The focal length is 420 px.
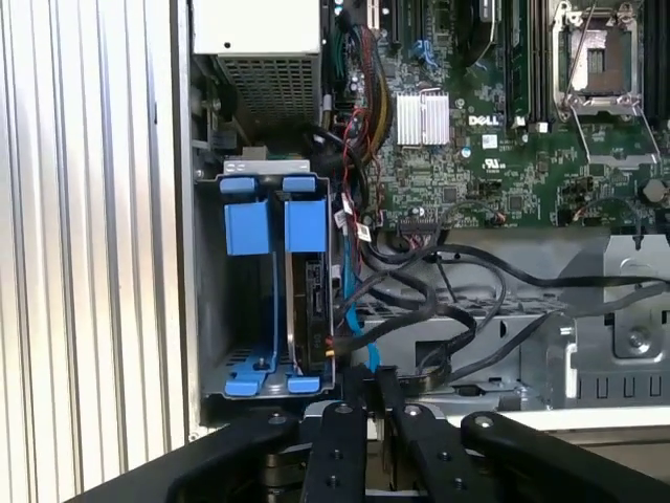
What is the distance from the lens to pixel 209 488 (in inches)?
3.52

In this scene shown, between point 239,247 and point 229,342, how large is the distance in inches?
3.86

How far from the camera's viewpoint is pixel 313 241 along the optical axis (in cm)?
21.5

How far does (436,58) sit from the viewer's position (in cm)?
35.0

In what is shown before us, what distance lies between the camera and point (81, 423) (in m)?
0.352

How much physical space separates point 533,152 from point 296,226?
253 millimetres

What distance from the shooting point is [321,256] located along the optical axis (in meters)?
0.220

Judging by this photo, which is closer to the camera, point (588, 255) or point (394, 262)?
point (588, 255)

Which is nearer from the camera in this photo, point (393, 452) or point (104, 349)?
point (393, 452)

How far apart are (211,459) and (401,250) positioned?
28.5cm

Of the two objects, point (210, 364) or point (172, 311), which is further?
point (172, 311)

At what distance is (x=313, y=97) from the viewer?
26.3 cm

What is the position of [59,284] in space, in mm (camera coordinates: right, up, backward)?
(-234, -23, -349)

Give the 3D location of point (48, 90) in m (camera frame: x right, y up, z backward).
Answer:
(-0.242, 0.141, -0.347)

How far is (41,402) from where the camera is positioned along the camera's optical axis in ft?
1.146

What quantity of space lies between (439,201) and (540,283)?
108mm

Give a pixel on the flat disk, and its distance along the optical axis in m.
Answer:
[316,314], 0.221 m

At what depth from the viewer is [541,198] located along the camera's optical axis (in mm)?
362
